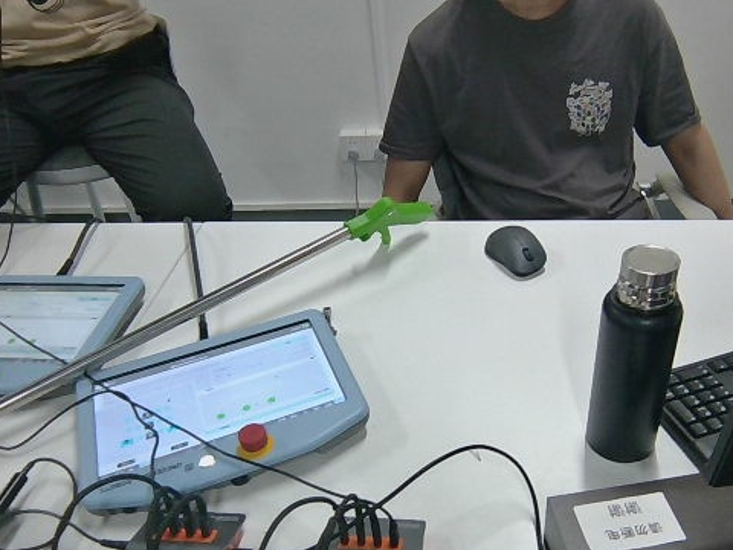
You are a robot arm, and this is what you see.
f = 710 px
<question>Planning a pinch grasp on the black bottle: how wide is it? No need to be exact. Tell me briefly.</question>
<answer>About 7 cm.</answer>
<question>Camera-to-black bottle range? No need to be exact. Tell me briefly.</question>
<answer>Approximately 61 cm.</answer>
